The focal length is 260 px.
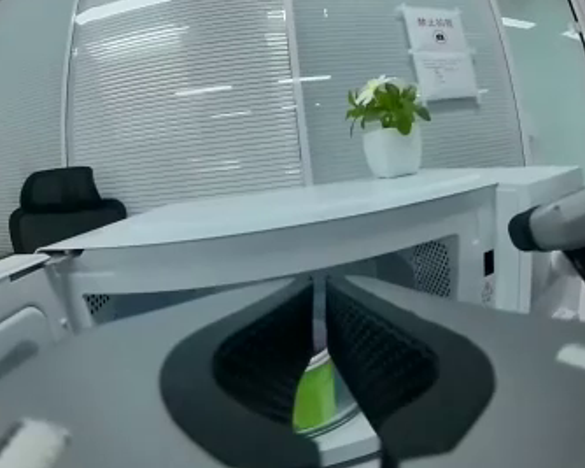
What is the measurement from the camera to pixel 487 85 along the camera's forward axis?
36.84 inches

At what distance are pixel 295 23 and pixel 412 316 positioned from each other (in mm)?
1194

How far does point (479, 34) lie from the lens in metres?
0.867

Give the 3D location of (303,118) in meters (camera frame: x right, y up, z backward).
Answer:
(0.039, 0.449, -0.966)

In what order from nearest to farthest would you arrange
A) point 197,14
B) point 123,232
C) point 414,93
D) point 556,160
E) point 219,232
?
point 219,232 → point 123,232 → point 414,93 → point 197,14 → point 556,160

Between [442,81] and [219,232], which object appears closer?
[219,232]

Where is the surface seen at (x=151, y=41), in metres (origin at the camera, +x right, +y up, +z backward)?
(-0.652, 0.786, -0.885)

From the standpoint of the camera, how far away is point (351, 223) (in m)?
0.176

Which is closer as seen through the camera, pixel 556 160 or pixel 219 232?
pixel 219 232

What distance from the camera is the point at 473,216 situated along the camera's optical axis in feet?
0.610

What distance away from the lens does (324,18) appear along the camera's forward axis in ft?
2.837

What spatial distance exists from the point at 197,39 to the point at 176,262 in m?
1.137

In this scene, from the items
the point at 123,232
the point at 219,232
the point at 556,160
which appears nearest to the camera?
the point at 219,232

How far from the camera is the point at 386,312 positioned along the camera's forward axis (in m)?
0.083

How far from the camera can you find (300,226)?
6.79 inches

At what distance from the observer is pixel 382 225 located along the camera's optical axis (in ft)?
0.586

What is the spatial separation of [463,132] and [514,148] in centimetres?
33.9

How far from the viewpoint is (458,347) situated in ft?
0.189

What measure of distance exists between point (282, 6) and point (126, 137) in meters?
0.885

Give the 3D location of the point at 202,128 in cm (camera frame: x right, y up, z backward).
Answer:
(-37.2, 40.2, -98.1)

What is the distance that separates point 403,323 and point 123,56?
4.524 feet

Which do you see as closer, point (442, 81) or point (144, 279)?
point (144, 279)

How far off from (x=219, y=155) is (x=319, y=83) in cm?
50.1
